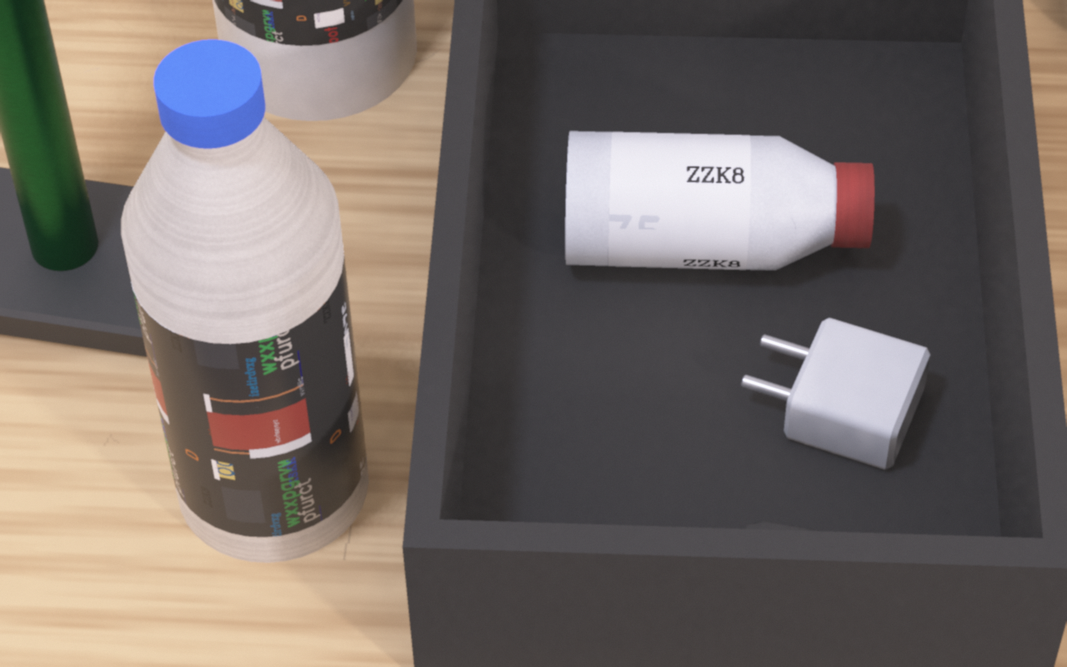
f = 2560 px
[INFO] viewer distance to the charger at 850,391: 33.6 inches
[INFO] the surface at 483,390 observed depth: 34.9 inches
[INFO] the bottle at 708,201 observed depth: 34.8 inches
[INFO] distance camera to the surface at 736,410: 34.6 inches
